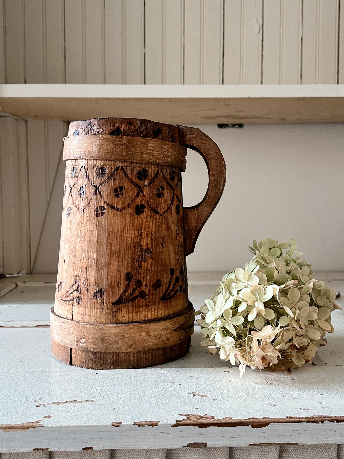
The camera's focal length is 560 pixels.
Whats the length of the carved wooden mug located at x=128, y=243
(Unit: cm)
25 cm
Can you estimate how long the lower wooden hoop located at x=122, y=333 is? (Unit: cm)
14 cm
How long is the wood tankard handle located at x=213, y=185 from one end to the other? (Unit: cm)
13 cm
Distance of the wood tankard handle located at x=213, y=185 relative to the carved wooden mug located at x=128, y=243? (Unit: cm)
12 cm
